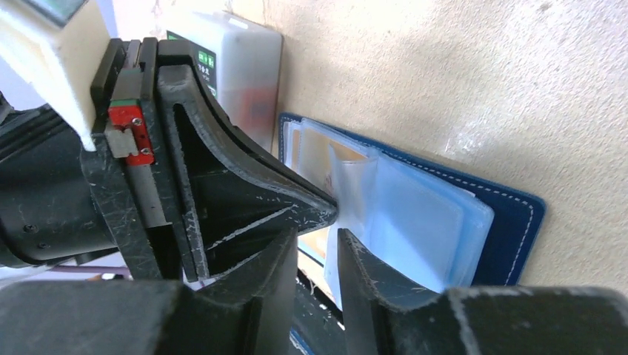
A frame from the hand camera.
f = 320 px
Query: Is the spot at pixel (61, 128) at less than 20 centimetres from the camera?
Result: yes
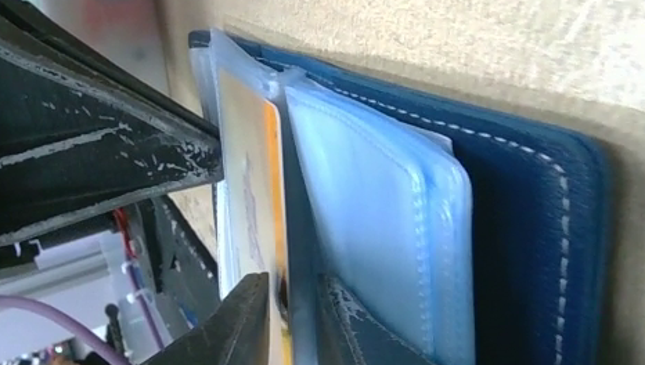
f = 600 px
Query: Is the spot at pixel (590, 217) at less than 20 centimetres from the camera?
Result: yes
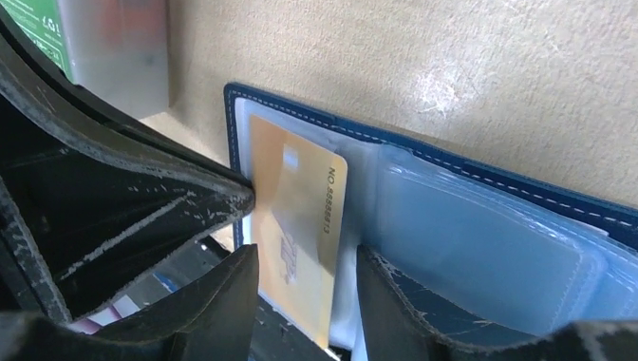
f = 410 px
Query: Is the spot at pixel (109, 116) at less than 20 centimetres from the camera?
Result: yes
